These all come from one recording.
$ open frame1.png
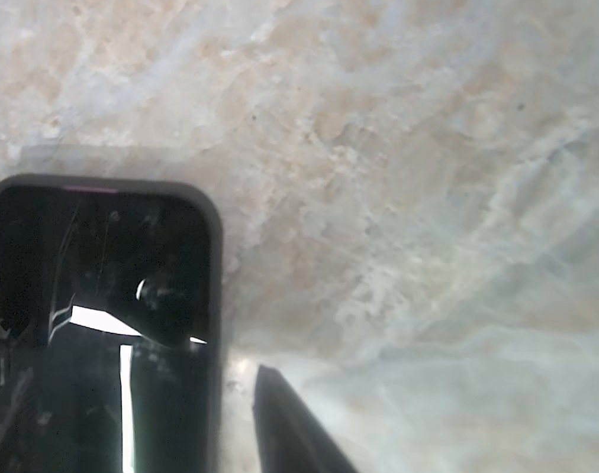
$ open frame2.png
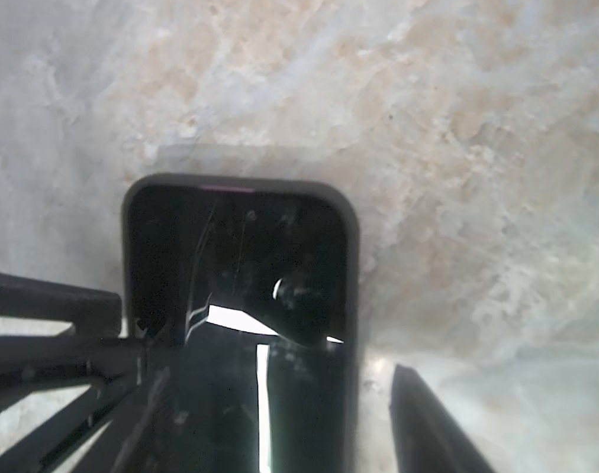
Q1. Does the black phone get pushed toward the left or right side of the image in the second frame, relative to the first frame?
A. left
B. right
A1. B.

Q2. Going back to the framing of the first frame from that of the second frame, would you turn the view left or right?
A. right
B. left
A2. A.

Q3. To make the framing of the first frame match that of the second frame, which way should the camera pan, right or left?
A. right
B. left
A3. B.

